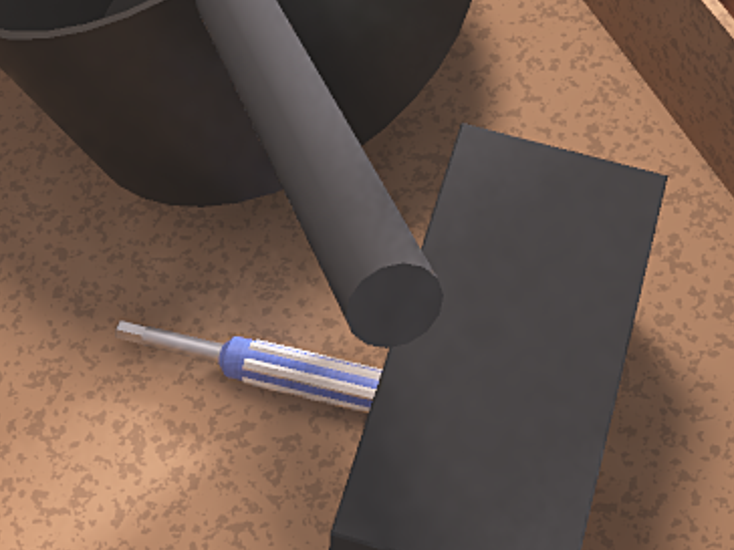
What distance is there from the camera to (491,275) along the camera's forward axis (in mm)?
473

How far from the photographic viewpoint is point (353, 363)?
1.802ft

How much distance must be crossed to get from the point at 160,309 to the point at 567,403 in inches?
7.08

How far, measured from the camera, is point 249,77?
0.432m

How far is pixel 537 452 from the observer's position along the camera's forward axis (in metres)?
0.447

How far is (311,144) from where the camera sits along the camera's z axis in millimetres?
394

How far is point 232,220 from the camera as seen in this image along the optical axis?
59.7cm

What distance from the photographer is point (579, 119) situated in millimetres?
610

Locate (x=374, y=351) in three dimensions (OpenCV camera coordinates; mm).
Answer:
(2, 26, 563)

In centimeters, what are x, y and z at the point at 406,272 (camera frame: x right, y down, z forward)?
(0.8, 0.0, 35.1)

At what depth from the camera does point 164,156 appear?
545mm

